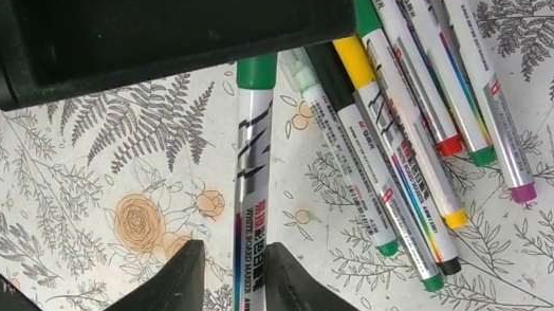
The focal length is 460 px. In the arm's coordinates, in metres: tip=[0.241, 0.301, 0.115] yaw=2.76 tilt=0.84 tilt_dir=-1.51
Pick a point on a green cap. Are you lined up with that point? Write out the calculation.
Green cap: at (256, 69)
Going straight down, the gripper lands at: (325, 203)
Gap right in the image ≈ 0.014 m (measured in the arm's xy plane; from this camera angle, the point appears left of the landing spot)
Gap up in the image ≈ 0.055 m
Image right, in the arm's axes = (cos(yaw), sin(yaw)) = (cos(2.76), sin(2.76)) = (-0.928, 0.372)
Image up, in the arm's axes = (-sin(yaw), cos(yaw)) = (-0.372, -0.928)
Move = gap right × image right + gap up × image up = 0.014 × (-0.928, 0.372) + 0.055 × (-0.372, -0.928) = (-0.033, -0.046) m
Target = tip + move = (0.241, 0.301) + (-0.033, -0.046) = (0.208, 0.255) m
Length of the move = √((-0.033)² + (-0.046)²) = 0.057 m
Lined up (within 0.02 m)? 0.057 ≥ 0.02, so no
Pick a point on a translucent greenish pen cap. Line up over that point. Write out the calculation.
Translucent greenish pen cap: at (483, 156)
Going straight down, the gripper lands at: (325, 203)
Gap right in the image ≈ 0.074 m
Gap up in the image ≈ 0.028 m
Image right, in the arm's axes = (cos(yaw), sin(yaw)) = (cos(2.76), sin(2.76)) = (-0.928, 0.372)
Image up, in the arm's axes = (-sin(yaw), cos(yaw)) = (-0.372, -0.928)
Move = gap right × image right + gap up × image up = 0.074 × (-0.928, 0.372) + 0.028 × (-0.372, -0.928) = (-0.079, 0.002) m
Target = tip + move = (0.241, 0.301) + (-0.079, 0.002) = (0.162, 0.303) m
Length of the move = √((-0.079)² + 0.002²) = 0.079 m
Lined up already (within 0.02 m)? 0.079 ≥ 0.02, so no
